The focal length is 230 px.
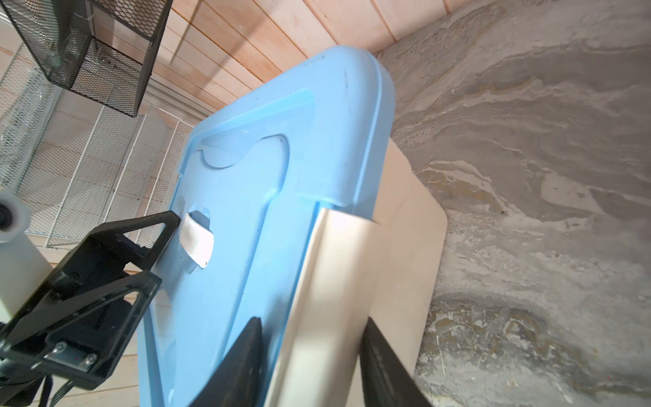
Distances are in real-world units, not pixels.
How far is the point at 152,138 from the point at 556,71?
0.762 m

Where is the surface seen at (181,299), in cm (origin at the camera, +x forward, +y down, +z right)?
(17.5, 7.2, -9.8)

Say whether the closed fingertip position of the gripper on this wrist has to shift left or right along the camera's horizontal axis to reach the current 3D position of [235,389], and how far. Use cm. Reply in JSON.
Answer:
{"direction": "left", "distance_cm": 1.9}

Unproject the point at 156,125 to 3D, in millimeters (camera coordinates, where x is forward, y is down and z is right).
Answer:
(620, -190, -418)

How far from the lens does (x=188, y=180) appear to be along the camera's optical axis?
0.274 metres

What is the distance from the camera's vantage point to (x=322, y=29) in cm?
34.7

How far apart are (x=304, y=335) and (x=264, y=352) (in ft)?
0.061

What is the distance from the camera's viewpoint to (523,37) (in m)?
0.212

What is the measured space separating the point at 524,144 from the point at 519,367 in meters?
0.159

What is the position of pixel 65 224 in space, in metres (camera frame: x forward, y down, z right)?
(0.513, 0.053, -0.553)

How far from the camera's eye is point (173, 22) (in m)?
0.416

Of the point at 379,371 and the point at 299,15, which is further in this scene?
the point at 299,15

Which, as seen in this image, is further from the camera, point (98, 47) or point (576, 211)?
point (98, 47)

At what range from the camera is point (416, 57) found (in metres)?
0.296

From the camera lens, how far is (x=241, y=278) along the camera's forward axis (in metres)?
0.115

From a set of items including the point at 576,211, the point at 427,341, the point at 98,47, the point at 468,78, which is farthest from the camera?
the point at 98,47

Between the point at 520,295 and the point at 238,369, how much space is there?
204 mm

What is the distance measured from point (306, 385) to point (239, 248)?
0.240 feet

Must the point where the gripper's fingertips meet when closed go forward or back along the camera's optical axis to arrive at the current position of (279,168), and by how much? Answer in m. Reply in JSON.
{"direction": "forward", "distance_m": 0.022}

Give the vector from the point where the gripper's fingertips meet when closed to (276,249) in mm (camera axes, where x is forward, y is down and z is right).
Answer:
(2, -31, -13)

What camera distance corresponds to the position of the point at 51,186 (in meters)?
0.506

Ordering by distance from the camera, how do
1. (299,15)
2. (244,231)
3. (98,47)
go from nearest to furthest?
(244,231)
(299,15)
(98,47)

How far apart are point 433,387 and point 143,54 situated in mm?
716

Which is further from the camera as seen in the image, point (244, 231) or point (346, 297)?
point (244, 231)

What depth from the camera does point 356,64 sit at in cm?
8.8

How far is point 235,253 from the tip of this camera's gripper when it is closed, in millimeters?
58

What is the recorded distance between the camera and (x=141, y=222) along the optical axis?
0.773 ft
